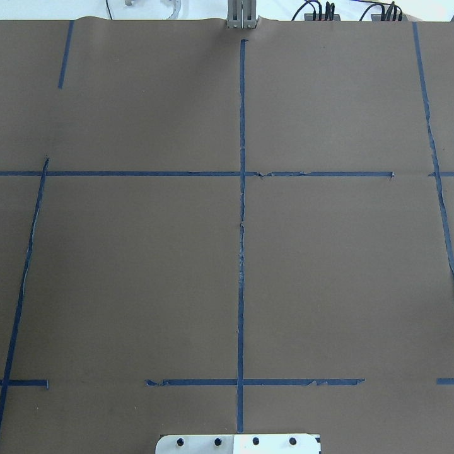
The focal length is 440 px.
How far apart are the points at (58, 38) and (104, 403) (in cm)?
81.0
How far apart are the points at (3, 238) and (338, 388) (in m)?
0.681
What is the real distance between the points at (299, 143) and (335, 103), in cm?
13.0
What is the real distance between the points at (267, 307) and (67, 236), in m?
0.406
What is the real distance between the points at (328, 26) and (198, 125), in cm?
39.9
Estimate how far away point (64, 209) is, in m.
0.862
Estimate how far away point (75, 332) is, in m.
0.785
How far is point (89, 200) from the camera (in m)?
0.871
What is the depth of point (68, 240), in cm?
84.5
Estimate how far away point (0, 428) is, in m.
0.728
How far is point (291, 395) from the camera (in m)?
0.747
